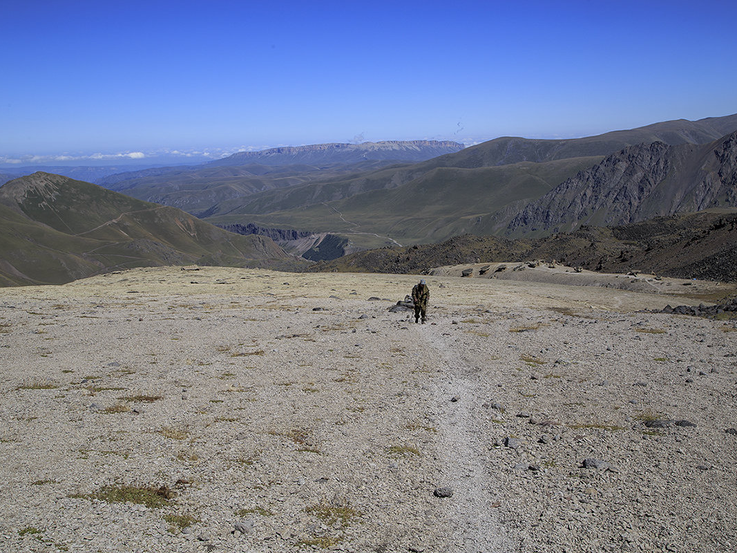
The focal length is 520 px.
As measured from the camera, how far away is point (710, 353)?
21685 millimetres

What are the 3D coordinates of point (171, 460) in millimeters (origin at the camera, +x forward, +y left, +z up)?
(12008, 4540, -4237)

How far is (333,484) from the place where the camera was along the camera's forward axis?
1117cm

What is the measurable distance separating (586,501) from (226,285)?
4992 cm

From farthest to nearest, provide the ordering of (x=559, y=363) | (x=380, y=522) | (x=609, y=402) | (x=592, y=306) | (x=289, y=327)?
(x=592, y=306) > (x=289, y=327) > (x=559, y=363) > (x=609, y=402) > (x=380, y=522)

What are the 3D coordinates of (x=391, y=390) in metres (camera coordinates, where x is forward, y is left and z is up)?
(17.68, -0.78, -3.91)

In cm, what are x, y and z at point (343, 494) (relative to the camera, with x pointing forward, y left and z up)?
(1077, 51, -453)

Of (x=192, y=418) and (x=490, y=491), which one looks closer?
(x=490, y=491)

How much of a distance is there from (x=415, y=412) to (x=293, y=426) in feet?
12.1

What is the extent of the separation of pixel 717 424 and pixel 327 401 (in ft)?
36.3

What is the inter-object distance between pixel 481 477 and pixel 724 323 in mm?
23904

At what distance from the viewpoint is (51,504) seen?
9880 mm

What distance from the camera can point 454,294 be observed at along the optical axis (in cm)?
4859

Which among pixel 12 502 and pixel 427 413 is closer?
pixel 12 502

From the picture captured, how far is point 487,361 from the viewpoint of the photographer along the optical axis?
70.7 ft

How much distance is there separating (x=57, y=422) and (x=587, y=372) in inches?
692

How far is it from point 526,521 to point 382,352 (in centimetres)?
1343

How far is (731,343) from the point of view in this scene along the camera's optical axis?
2348 cm

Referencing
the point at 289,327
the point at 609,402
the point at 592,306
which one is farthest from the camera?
the point at 592,306

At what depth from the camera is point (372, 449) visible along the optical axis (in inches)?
509

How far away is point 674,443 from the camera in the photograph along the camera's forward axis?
1294cm

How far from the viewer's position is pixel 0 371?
19009 mm
